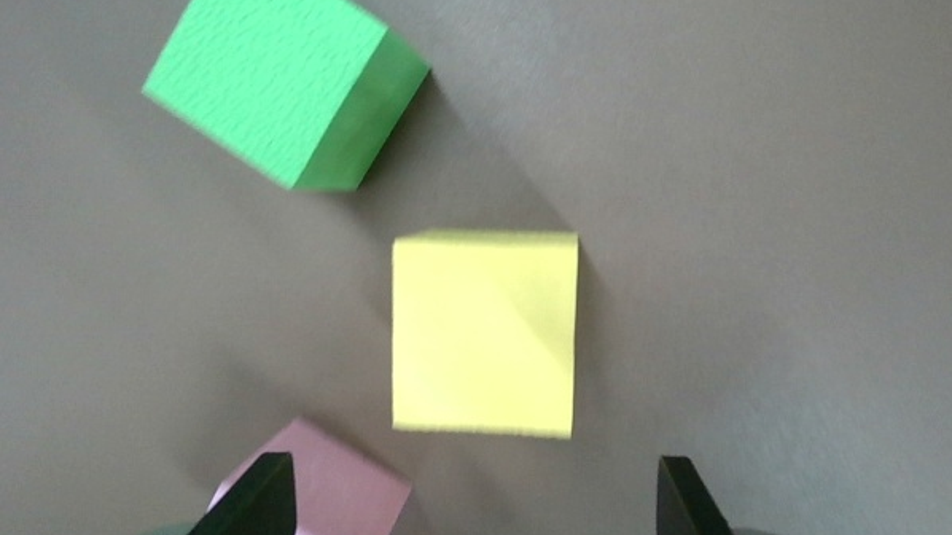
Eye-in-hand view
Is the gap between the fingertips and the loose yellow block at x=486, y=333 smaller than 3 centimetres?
no
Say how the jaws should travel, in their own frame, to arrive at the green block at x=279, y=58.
6.4 centimetres left / 12.2 centimetres up / 4.0 centimetres forward
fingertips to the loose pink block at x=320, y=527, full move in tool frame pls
6.0 centimetres left / 4.0 centimetres down / 5.4 centimetres forward
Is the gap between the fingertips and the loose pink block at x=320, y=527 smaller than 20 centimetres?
yes
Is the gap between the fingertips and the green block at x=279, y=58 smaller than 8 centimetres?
no
